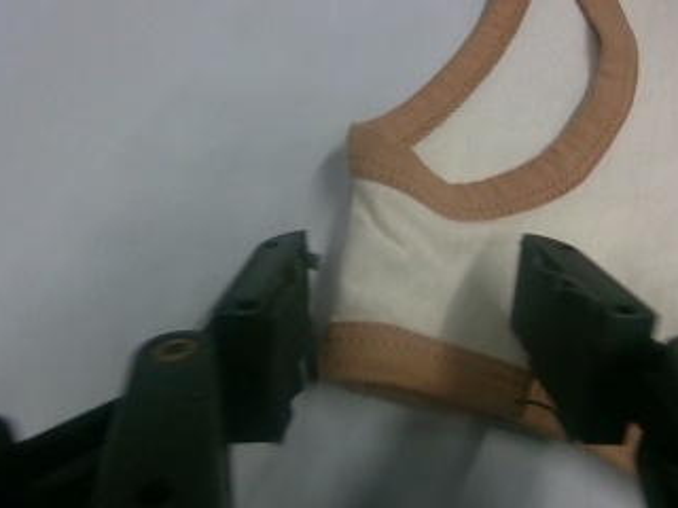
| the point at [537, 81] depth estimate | 13.0 cm |
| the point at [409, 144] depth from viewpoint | 12.2 cm |
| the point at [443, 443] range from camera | 9.7 cm |
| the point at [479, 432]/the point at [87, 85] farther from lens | The point at [87, 85] |
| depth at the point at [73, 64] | 13.3 cm |
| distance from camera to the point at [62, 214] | 11.7 cm |
